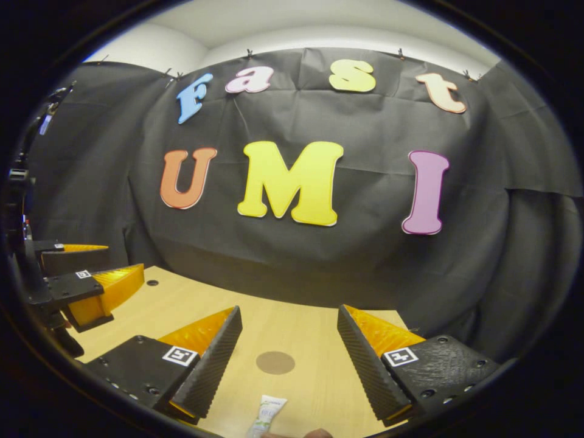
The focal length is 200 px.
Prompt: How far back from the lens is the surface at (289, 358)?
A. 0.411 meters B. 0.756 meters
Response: A

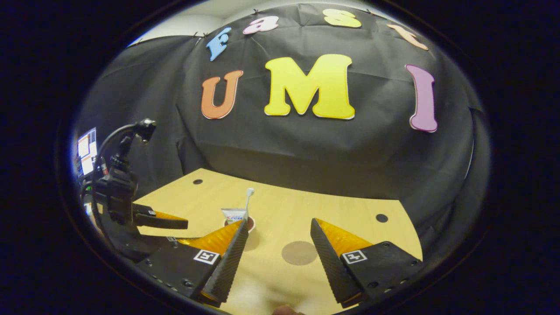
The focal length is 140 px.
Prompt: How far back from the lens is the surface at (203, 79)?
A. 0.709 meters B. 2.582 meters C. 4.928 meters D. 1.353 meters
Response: A

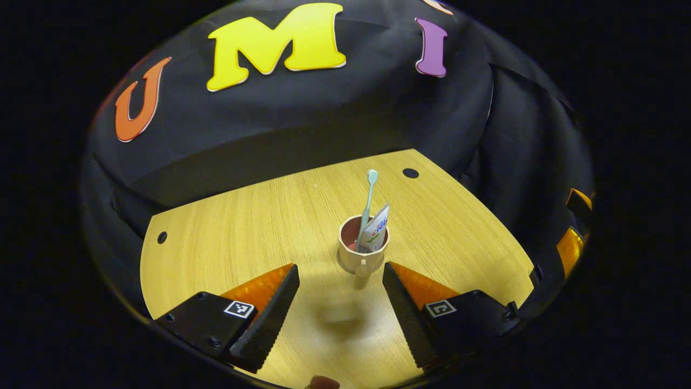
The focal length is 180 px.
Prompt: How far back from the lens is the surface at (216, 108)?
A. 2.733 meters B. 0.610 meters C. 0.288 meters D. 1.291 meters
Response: C

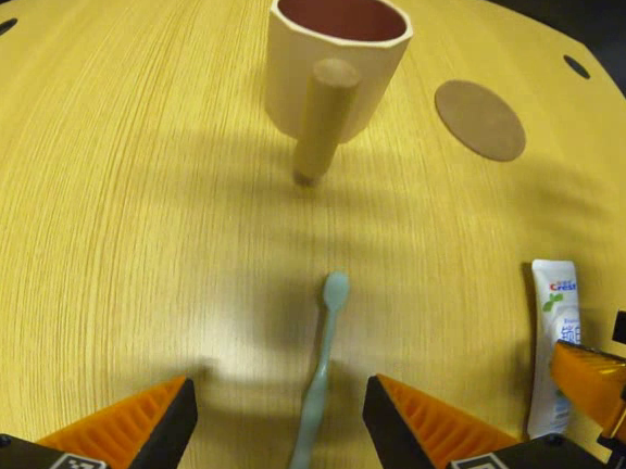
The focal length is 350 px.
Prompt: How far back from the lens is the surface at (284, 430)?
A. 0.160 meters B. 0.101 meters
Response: A

